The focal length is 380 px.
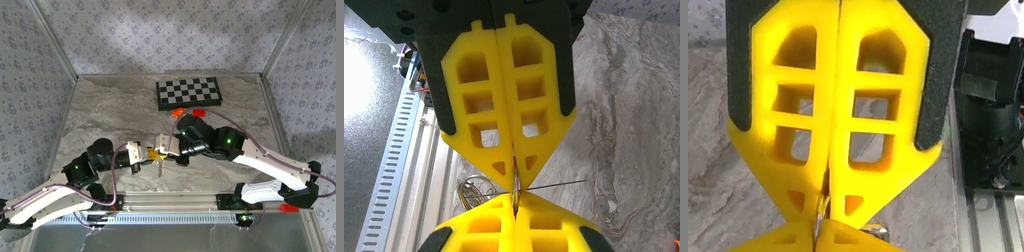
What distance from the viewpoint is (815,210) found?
0.312 ft

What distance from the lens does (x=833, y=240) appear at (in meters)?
0.081

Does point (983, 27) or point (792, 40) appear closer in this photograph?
point (792, 40)

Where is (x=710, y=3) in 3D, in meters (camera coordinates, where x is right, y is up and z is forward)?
(-0.318, 0.269, 0.783)

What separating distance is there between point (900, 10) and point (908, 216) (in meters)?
0.374

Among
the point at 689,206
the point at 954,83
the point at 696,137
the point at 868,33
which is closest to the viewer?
the point at 868,33

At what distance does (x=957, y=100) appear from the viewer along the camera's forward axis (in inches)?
19.20

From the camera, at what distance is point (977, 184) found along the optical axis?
444 mm

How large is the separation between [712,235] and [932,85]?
1.364 ft

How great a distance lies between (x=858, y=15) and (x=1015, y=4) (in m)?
0.337

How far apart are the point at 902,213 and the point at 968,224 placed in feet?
0.221

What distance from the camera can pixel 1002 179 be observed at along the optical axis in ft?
1.438

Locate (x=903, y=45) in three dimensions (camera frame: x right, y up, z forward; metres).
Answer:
(0.010, 0.018, 0.084)

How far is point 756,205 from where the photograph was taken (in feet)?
1.507

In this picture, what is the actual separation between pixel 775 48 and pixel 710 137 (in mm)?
511

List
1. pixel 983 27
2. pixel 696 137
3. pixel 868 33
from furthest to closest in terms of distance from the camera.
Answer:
pixel 696 137, pixel 983 27, pixel 868 33

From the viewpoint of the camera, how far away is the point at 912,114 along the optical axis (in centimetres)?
8.9

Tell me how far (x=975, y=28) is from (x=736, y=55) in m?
0.351

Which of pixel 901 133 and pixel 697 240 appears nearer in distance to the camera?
pixel 901 133

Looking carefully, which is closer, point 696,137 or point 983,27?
point 983,27

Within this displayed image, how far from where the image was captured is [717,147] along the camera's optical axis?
1.772 feet

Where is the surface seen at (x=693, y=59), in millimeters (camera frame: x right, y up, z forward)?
(-333, 136, 736)

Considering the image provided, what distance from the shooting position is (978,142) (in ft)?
1.585
